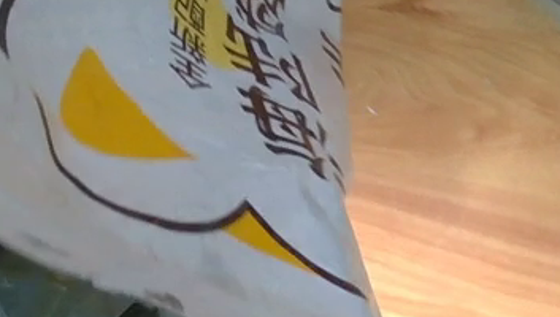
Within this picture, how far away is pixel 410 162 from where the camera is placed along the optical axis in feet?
0.895

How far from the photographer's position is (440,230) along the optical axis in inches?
10.75

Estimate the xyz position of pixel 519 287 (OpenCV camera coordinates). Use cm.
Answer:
(9.1, 4.9, 26.1)

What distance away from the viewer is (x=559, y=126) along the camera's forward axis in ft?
0.791

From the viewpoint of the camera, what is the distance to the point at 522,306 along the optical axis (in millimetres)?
262

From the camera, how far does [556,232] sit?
0.249 metres

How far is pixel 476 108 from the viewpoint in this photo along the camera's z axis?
0.255m

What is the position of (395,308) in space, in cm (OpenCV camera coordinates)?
(5.0, 6.5, 29.2)

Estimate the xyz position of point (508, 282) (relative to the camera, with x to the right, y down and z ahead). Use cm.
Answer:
(8.7, 4.8, 26.3)

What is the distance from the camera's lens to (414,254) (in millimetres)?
281

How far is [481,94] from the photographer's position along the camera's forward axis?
9.94 inches

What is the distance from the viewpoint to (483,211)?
26.2 cm
